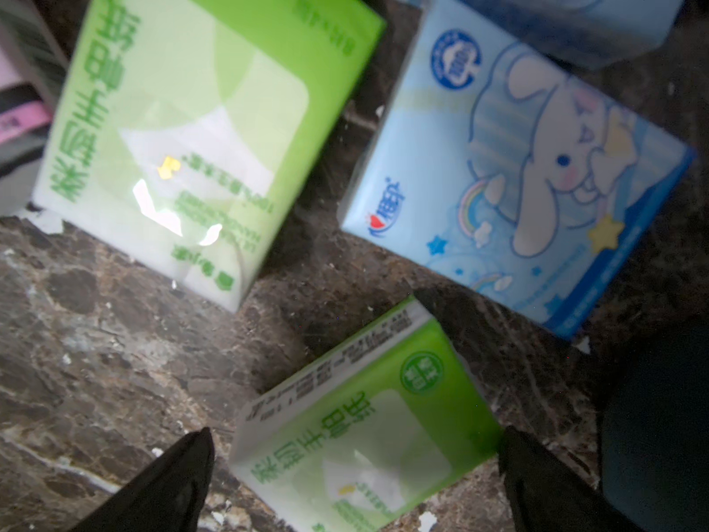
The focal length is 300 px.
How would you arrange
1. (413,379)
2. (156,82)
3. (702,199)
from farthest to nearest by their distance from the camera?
1. (702,199)
2. (413,379)
3. (156,82)

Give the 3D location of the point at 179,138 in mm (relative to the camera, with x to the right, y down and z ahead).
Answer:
(-37, -25, 64)

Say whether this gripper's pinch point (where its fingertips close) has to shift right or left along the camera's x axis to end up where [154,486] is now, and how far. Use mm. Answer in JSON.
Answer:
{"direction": "left", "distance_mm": 47}

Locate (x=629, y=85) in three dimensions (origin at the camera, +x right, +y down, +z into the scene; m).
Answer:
(0.084, -0.051, 0.093)

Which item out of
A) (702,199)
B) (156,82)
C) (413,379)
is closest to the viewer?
(156,82)

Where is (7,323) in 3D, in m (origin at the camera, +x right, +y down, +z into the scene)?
(-0.121, 0.019, 0.103)

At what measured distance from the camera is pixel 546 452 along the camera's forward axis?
80 mm

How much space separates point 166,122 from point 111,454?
0.13m

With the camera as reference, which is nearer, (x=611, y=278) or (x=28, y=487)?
(x=611, y=278)

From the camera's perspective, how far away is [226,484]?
0.12 metres

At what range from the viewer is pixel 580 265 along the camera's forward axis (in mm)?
77

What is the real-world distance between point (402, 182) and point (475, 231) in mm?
21

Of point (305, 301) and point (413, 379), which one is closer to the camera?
point (413, 379)

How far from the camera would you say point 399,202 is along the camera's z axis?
7.2 centimetres

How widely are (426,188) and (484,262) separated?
23mm

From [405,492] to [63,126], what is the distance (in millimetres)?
123

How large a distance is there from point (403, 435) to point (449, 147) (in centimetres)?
7.3

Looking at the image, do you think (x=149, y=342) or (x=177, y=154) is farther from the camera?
(x=149, y=342)

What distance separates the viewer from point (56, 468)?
118 mm

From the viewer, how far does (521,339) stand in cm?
11.3

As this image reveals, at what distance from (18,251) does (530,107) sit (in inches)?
6.09

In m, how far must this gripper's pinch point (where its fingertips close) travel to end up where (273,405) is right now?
0.03

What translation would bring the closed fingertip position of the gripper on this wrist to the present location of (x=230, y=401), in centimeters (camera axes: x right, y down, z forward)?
(-4.8, -0.4, 2.0)

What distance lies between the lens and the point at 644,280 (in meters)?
0.11

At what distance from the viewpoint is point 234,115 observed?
0.06 metres

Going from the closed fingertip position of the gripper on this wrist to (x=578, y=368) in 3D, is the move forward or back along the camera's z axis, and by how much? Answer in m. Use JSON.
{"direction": "forward", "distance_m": 0.023}

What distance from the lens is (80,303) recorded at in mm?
102
